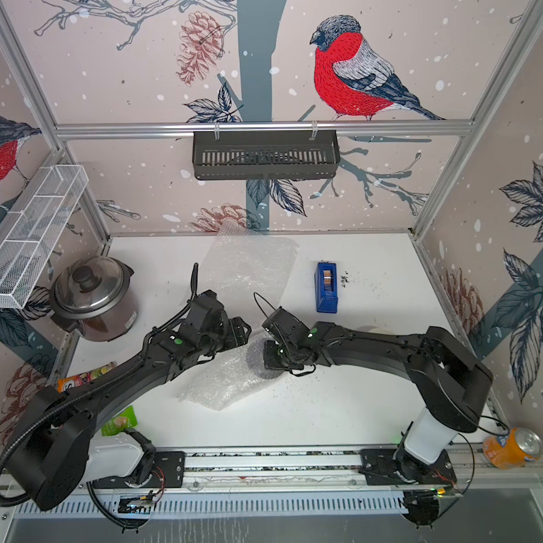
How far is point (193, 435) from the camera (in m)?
0.812
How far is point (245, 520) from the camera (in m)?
0.690
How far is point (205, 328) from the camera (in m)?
0.667
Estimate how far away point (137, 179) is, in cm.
110.1
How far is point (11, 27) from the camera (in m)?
0.760
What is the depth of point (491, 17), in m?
0.764
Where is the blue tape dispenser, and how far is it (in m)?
(325, 277), 1.019 m
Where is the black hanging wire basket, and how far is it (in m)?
(233, 157), 1.083 m
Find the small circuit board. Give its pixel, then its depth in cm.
(140, 504), 71.8 cm
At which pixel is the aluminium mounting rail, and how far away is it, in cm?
(229, 470), 76.1 cm
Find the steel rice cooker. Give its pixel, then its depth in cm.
(93, 297), 87.0 cm
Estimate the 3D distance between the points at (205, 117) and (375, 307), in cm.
77.7
